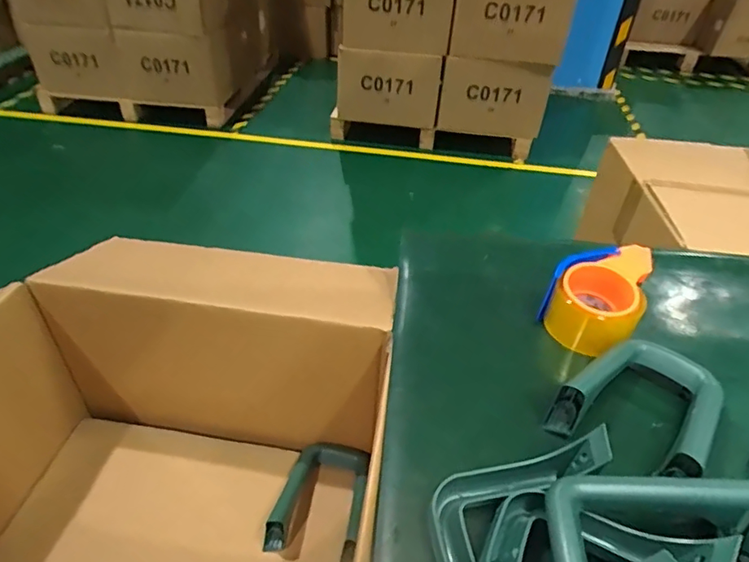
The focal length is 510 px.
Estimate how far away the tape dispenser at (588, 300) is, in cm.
60.9
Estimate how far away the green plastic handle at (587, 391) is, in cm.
49.9
